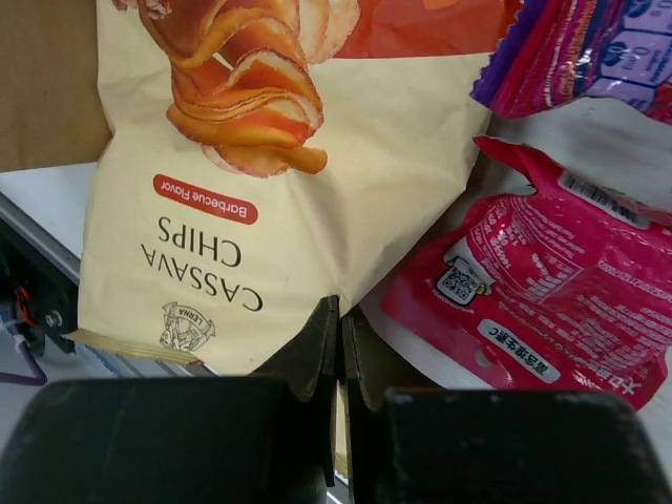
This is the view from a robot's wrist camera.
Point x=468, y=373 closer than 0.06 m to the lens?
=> nope
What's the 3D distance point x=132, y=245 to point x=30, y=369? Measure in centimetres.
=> 30.8 cm
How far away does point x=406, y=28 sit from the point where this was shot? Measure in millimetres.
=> 116 mm
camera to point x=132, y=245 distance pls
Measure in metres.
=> 0.189 m
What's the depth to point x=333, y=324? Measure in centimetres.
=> 11.4 cm
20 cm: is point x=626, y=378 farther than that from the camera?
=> nope
